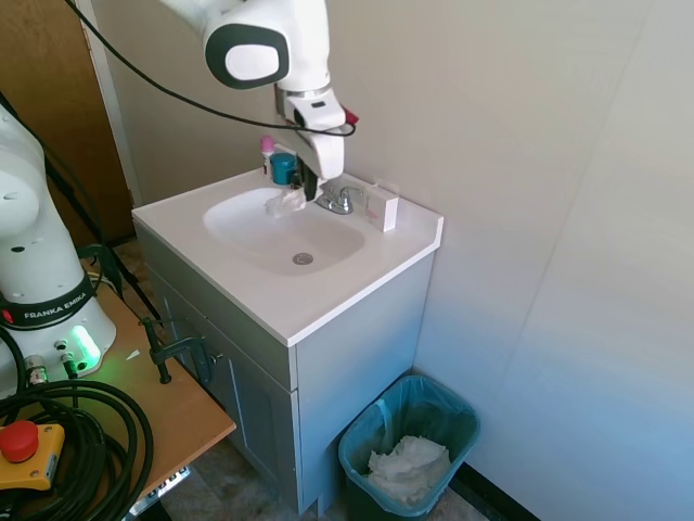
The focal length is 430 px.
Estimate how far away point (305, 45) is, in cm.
59.2
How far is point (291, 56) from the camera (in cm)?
59.5
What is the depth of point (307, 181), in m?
0.77
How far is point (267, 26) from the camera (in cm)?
56.5
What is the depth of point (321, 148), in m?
0.65
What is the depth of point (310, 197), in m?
0.81
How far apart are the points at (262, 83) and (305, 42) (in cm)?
8.0
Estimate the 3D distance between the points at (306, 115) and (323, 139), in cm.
4.2
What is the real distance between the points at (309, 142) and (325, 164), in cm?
5.1
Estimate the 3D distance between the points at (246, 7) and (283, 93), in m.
0.12
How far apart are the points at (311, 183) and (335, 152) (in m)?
0.13
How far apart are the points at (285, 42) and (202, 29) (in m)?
0.15
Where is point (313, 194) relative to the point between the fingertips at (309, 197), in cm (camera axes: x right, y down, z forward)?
0.9, -0.3, -0.9
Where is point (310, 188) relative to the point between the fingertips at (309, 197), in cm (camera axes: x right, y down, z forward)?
0.4, -1.2, -2.6
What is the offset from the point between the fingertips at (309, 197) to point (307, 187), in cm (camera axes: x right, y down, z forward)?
-0.1, -1.3, -3.3
